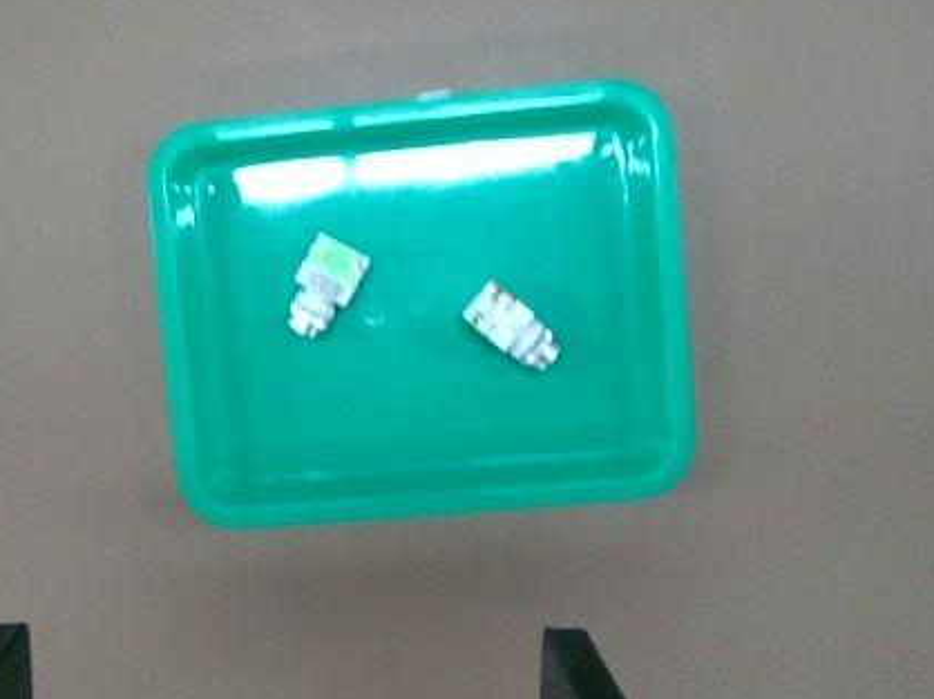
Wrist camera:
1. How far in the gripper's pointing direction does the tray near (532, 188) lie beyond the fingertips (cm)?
41.4 cm
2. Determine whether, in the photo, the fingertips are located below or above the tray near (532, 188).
Below
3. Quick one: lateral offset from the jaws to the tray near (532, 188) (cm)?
Right by 13.3 cm
